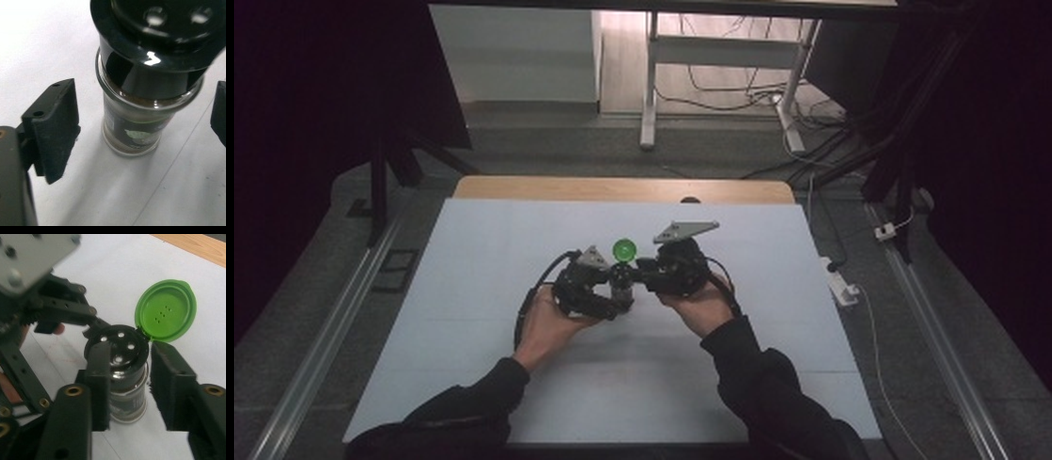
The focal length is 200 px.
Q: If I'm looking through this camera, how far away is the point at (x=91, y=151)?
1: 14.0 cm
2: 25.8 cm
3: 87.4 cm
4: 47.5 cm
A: 1
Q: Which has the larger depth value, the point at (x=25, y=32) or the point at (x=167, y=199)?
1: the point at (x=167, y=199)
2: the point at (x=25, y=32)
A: 2
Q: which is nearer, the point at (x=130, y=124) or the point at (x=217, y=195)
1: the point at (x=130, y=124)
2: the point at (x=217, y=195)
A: 1
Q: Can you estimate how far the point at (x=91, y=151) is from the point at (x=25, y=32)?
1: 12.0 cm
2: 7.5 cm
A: 1
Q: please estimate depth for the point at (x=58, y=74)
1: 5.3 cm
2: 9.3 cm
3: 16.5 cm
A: 3
